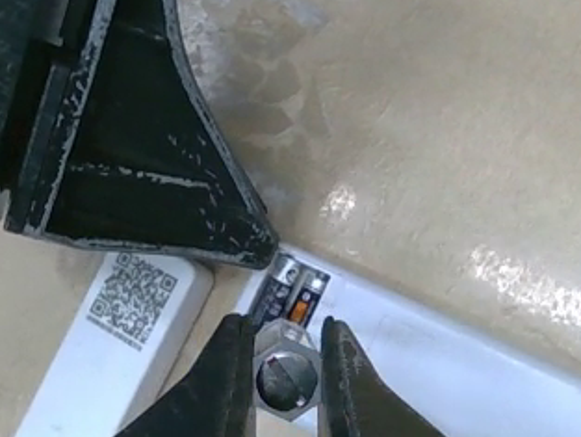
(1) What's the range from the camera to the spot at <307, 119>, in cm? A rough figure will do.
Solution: 27
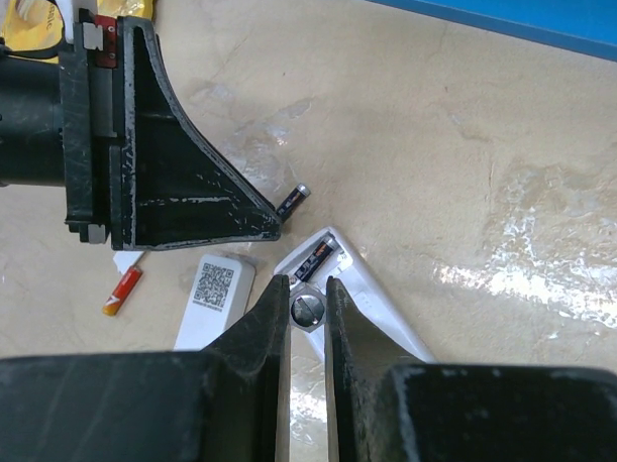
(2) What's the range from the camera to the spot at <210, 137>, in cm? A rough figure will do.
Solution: 33
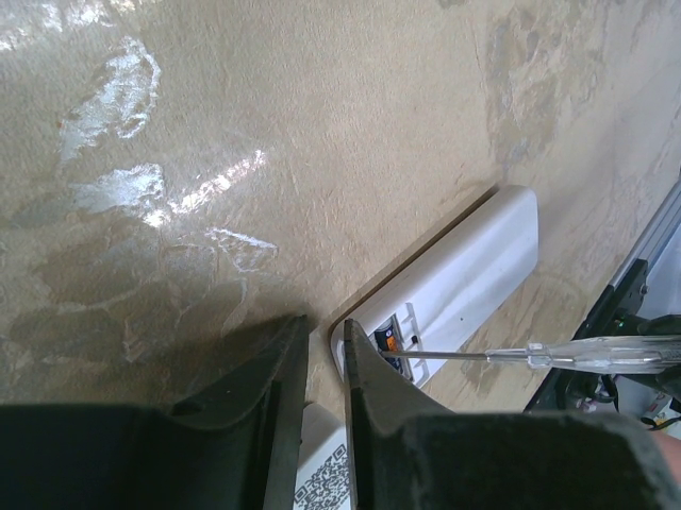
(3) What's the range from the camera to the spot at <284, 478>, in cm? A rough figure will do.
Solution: 9
